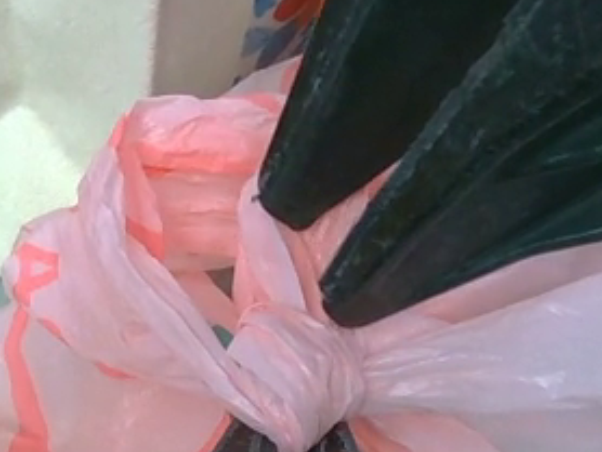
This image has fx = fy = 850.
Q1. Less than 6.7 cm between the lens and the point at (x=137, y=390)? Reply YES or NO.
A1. NO

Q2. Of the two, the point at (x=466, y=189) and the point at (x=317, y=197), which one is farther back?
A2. point at (x=317, y=197)

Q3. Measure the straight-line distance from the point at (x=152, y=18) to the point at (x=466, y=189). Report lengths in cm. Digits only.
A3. 14.6

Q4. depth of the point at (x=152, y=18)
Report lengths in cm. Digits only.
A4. 22.7

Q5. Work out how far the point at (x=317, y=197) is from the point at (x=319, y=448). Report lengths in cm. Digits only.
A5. 4.1

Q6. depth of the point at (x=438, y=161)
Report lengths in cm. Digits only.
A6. 10.1

